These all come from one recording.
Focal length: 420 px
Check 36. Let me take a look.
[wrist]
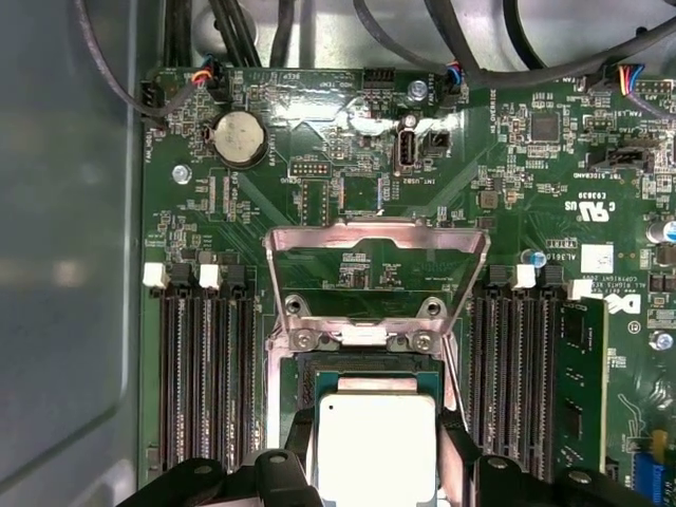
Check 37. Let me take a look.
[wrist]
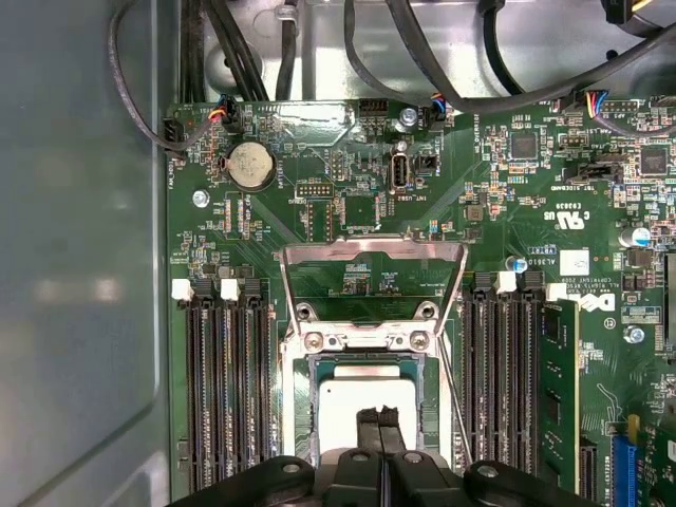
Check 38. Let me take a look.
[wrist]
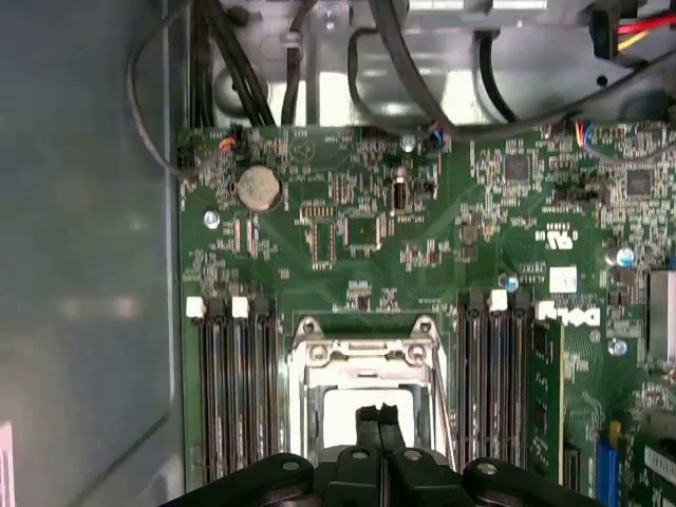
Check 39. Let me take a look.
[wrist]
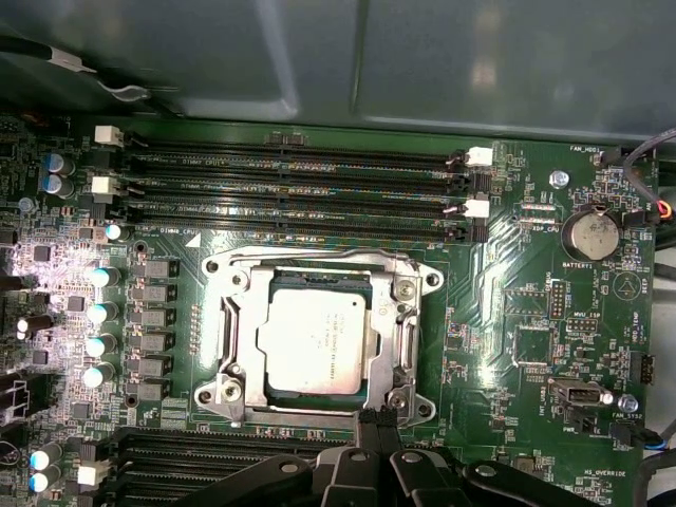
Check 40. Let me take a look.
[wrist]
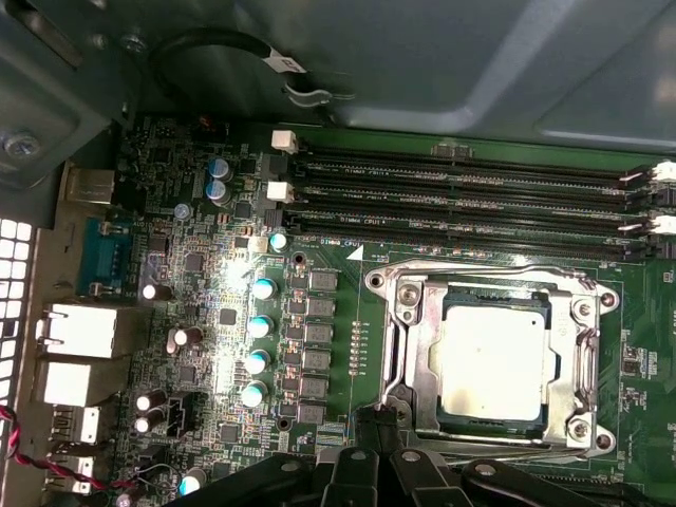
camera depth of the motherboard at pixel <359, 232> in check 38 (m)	0.200
